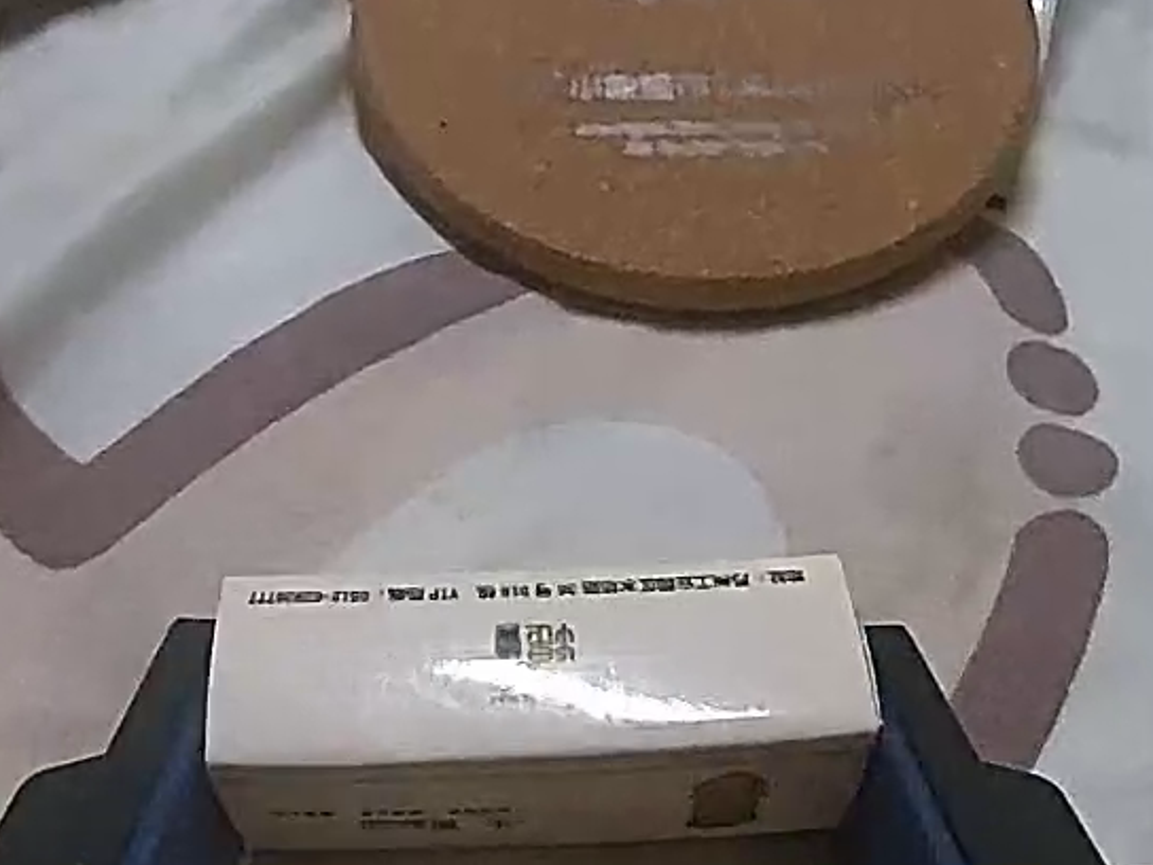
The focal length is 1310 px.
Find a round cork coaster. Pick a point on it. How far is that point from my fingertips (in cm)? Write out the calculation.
Where the fingertips would meet: pixel (554, 683), depth ~ 12.9 cm
Round cork coaster: pixel (679, 43), depth ~ 17.5 cm
Forward = object depth - fingertip depth = 17.5 - 12.9 = 4.6 cm
Right of the fingertips ~ 1.7 cm
Down from the fingertips ~ -7.4 cm
Distance = sqrt(forward**2 + right**2 + down**2) = sqrt(4.6**2 + 1.7**2 + (-7.4)**2) = 8.9 cm
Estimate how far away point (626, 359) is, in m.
0.15
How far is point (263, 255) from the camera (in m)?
0.16
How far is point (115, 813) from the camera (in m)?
0.09
